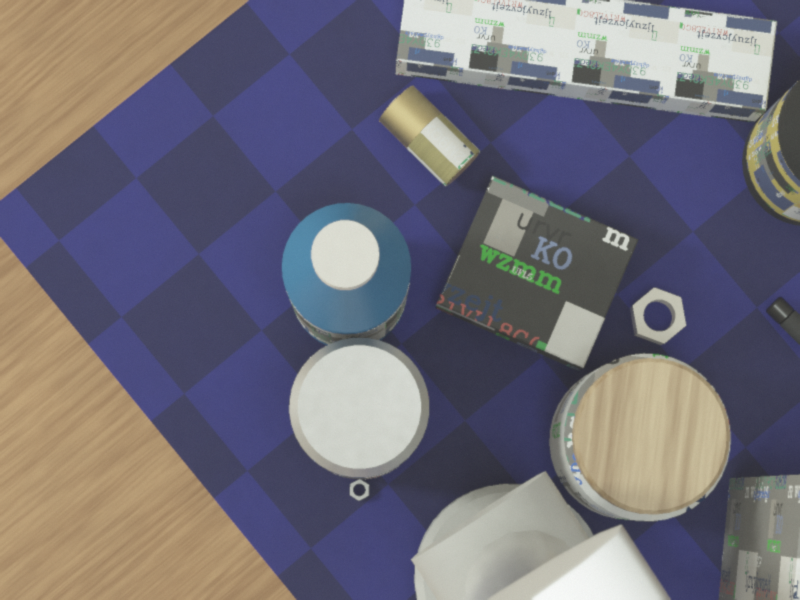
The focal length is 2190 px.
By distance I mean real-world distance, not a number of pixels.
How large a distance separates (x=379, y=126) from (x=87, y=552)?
81.0cm

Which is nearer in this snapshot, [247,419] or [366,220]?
[366,220]

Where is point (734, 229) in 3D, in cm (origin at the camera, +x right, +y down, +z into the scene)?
(17.8, -3.7, 116.5)

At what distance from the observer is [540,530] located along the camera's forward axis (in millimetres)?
973

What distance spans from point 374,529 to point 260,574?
0.74m

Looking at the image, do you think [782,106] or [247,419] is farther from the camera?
[247,419]

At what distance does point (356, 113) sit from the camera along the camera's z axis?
116.7cm

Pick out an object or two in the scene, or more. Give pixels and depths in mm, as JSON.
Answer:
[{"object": "jar", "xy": [640, 438], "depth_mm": 1042}]

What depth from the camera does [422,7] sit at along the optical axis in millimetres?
1134

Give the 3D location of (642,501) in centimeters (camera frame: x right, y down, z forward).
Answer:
(11.5, 9.5, 104.0)

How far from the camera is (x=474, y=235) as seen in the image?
1133 mm

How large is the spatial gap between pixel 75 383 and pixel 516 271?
0.83 m

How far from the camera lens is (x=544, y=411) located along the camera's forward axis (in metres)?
1.16

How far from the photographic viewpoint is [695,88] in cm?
113.2

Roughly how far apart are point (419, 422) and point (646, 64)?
0.24m

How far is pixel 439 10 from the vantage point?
1.13 meters

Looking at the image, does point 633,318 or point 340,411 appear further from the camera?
point 633,318

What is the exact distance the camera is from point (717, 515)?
115.1 cm
